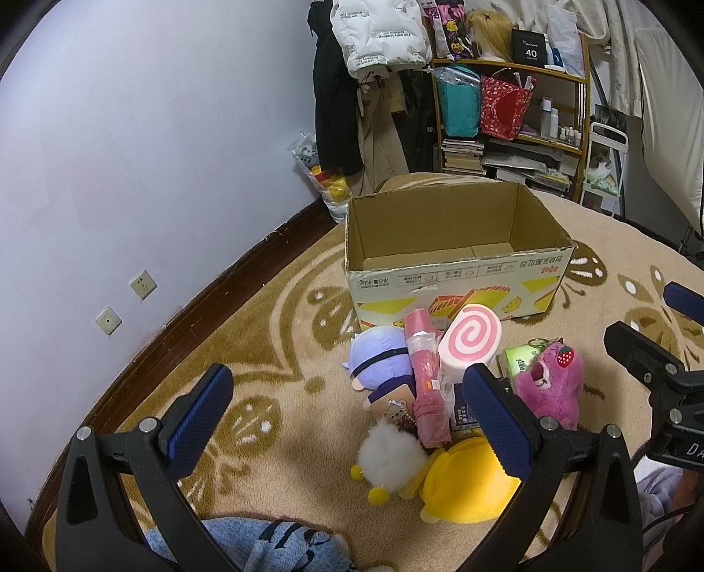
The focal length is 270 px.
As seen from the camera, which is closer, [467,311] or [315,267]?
[467,311]

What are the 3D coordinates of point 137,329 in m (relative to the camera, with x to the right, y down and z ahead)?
(-0.838, 0.167, 0.829)

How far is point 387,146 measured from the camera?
109.5 cm

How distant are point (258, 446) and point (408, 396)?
6.32 inches

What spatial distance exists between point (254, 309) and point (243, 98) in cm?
97.0

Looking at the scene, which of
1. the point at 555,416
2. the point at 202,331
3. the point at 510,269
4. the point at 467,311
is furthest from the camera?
the point at 202,331

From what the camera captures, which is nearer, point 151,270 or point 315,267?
point 315,267

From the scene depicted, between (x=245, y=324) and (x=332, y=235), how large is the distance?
0.236m

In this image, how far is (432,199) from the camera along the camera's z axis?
335 mm

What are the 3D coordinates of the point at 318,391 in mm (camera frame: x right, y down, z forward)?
(-31, 110, 273)

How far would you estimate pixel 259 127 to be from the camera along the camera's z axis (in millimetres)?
974

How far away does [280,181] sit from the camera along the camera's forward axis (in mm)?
1174

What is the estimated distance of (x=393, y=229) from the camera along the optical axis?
0.374 meters

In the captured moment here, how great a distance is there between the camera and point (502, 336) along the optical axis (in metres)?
0.284

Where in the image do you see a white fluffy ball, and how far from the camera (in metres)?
[390, 456], 0.181 metres

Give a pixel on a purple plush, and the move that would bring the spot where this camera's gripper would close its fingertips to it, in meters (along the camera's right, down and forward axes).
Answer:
(381, 359), offset (0.031, 0.032, 0.116)

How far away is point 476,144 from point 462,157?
95mm

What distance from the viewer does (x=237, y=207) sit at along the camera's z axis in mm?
1052

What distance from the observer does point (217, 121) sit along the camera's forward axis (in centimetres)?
82.1
